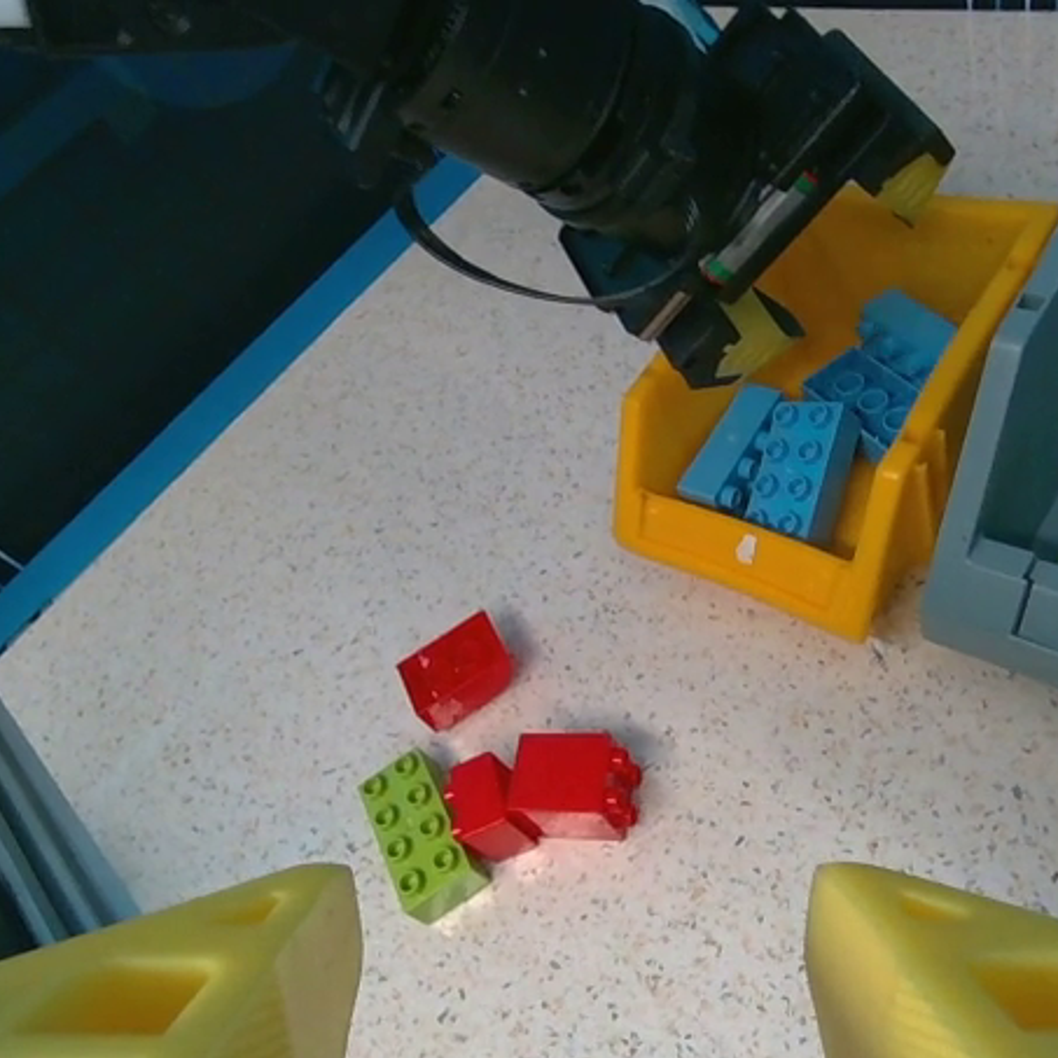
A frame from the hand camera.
1. Determine if the small red lego at pixel <463, 666> sits right or left of the yellow-orange bin at pixel <963, 262> in the picture.
left
2. Seen from the wrist camera, is moving the yellow-orange bin at pixel <963, 262> toward the green brick at pixel <433, 874> a move to the right or to the left?
left
3. Would you say the green brick at pixel <433, 874> is narrower than 1.8cm? (Y/N)
N
4. Does the small red lego at pixel <463, 666> come in wider than 3.4cm? (Y/N)
Y
5. Within the camera frame, is the small red lego at pixel <463, 666> situated up or down from the green brick at pixel <433, 874>?
up
